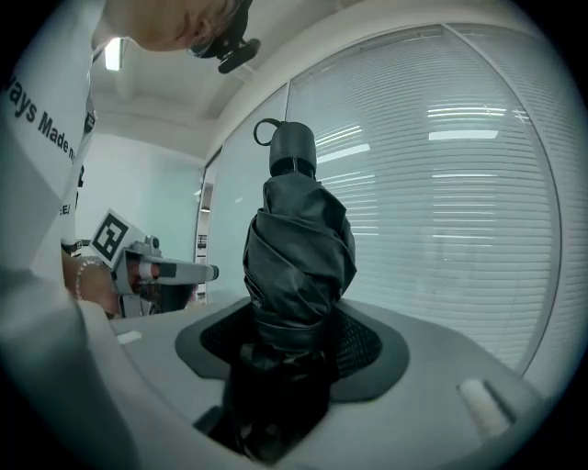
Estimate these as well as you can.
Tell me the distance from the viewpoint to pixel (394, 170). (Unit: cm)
36.6 centimetres
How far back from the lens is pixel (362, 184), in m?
0.436 metres
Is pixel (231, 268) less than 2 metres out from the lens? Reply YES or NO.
YES
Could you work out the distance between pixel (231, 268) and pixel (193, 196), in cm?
197.7 centimetres
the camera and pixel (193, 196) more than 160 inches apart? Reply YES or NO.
NO
